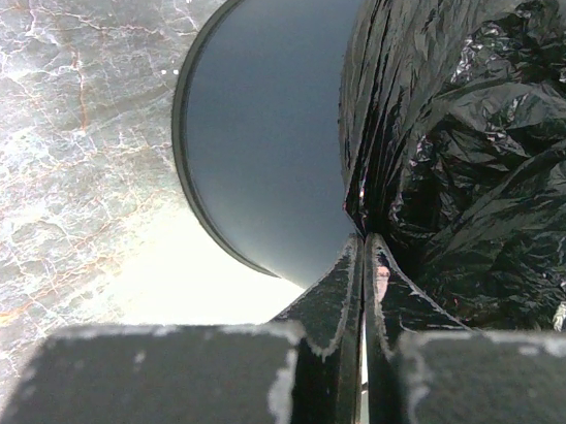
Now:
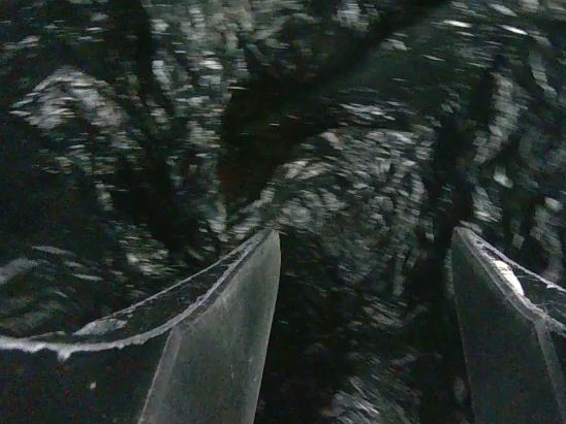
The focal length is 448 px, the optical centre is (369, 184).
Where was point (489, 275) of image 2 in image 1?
on the gripper
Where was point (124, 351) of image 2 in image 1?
on the gripper
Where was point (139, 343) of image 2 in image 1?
on the gripper
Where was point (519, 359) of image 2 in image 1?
on the gripper
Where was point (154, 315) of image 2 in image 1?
on the gripper
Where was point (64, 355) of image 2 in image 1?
on the gripper
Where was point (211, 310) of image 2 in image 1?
on the gripper
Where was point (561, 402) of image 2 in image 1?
on the gripper
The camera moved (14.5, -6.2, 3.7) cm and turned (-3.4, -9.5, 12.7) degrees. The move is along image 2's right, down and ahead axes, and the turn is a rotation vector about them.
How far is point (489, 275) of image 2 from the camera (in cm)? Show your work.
In image 1: it moves with the camera, so can't triangulate
Estimated depth ≈ 10.1 cm
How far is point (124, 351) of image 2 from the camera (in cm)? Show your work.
In image 1: it moves with the camera, so can't triangulate
Estimated depth ≈ 5.5 cm
